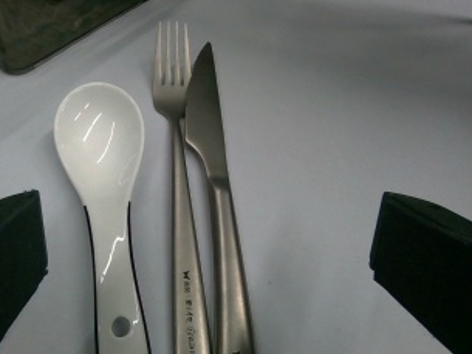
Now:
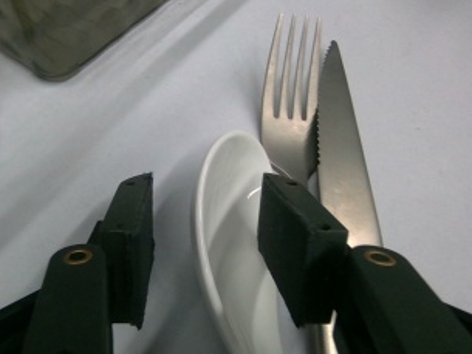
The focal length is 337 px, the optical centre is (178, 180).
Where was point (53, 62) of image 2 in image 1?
[15, 59]
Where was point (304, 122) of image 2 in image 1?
[182, 86]
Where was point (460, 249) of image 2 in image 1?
[283, 151]
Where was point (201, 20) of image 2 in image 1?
[122, 38]
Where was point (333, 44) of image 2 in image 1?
[207, 43]
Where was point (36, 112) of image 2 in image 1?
[3, 90]
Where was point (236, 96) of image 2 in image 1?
[140, 77]
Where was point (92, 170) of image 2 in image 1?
[38, 119]
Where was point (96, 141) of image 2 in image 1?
[42, 104]
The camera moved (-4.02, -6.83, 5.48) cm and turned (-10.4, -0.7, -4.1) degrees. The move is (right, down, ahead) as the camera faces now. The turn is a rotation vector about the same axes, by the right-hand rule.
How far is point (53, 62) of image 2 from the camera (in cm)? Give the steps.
In image 1: (15, 59)
Lens distortion: small
Corrected for the turn = (15, 59) rotated by (10.4, 0.7, 4.1) degrees = (18, -27)
Shift in y = -27 - 62 = -89 px
Pixels from centre = -27 - 180 = -207 px
Depth = (focal length × move down - pixels from centre × move ahead) / shift = (337 × (-6.83) - (-207) × 5.48) / (-89) = (-2301.71 - (-1134.36)) / (-89) = -1167.35 / (-89) = 13.1 cm
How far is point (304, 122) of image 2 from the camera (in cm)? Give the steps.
In image 1: (182, 86)
Lens distortion: small
Corrected for the turn = (182, 86) rotated by (10.4, 0.7, 4.1) degrees = (196, 16)
Shift in x = 196 - 304 = -108 px
Pixels from centre = 196 - 178 = 18 px
Depth = (focal length × move right - pixels from centre × move ahead) / shift = (337 × (-4.02) - 18 × 5.48) / (-108) = (-1354.74 - 98.64) / (-108) = -1453.38 / (-108) = 13.5 cm
